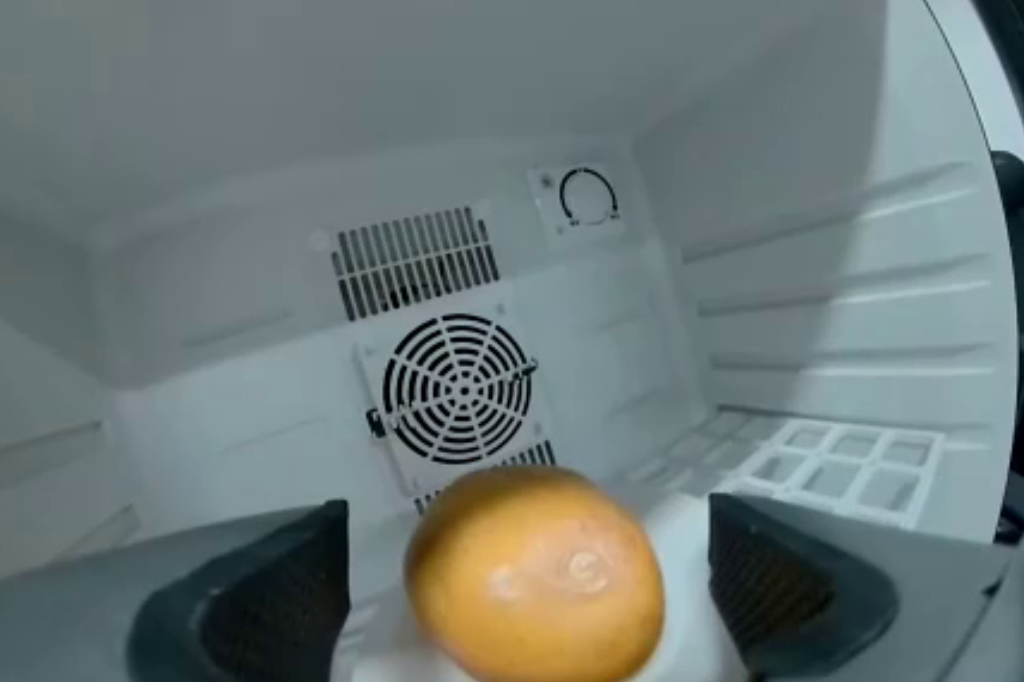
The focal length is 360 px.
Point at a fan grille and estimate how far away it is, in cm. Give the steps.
Position in the image: (455, 388)
Edge pixels: (384, 379), (533, 401)
Size in pixels = √((533 − 384)² + (401 − 379)²) = 151 px
Physical size ≈ 8.4 cm
Distance = focal length × physical size / size in pixels = 360 × 8.4 / 151 = 20.0 cm
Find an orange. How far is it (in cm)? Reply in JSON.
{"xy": [532, 580], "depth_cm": 7.6}
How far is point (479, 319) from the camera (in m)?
0.20
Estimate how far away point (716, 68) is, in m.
0.17
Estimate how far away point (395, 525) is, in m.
0.17
